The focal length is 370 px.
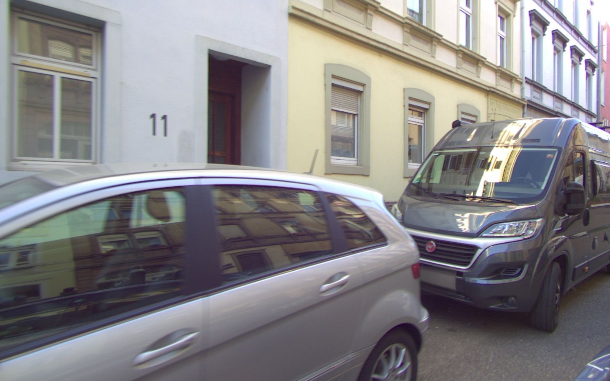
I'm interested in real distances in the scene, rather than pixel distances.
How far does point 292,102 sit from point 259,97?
604mm

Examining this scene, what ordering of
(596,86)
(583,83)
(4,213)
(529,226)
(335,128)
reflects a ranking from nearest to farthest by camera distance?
1. (4,213)
2. (529,226)
3. (335,128)
4. (583,83)
5. (596,86)

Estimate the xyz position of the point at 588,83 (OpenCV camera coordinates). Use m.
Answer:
(16.03, -5.79, 20.56)

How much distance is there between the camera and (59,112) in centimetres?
463

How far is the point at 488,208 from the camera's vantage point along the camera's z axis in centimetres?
397

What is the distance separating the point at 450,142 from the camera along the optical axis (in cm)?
547

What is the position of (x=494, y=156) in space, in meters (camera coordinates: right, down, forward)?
(3.67, -0.64, 7.07)

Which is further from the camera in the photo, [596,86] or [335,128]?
[596,86]

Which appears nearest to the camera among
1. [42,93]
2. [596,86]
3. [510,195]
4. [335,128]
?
[510,195]

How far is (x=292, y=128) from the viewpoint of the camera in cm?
672

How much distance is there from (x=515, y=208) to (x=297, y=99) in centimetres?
416

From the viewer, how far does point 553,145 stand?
4400 millimetres

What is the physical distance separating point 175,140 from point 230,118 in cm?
203

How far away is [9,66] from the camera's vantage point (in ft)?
13.2

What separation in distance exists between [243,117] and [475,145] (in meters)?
4.21

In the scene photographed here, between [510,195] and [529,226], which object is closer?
[529,226]

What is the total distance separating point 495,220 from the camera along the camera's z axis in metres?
3.86

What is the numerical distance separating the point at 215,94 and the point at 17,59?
319 centimetres

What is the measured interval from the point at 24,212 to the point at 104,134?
406cm

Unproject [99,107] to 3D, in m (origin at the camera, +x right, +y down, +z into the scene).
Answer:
(-2.76, -1.08, 4.90)

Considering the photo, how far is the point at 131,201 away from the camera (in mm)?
1456

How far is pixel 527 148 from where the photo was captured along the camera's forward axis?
15.3 feet

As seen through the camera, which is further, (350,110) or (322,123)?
(350,110)
